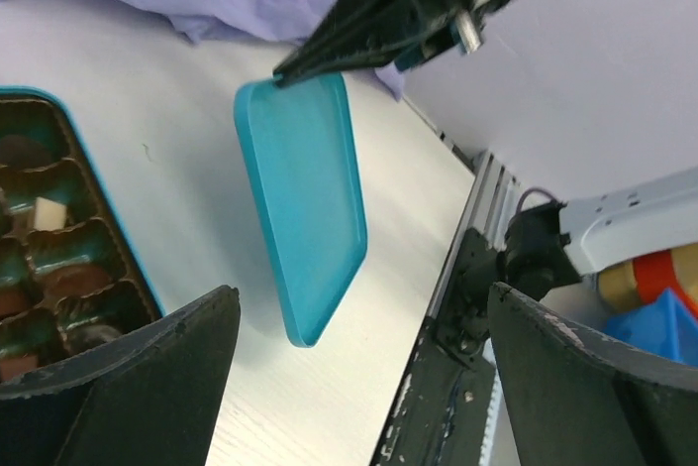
Q: How much lateral travel brings the tool tip in line with the teal lid? Answer in a sentence.
A: Laterally, the teal lid lies away from the gripper tips by 5.0 cm left.
Q: Gripper needs to go left or right to reach the dark chocolate near (19, 153)? Answer in a sentence.
A: To line up with the dark chocolate near (19, 153), the gripper must shift left.
Q: distance camera the teal lid
Answer in a sentence.
A: From the lens, the teal lid is about 29.8 cm away.
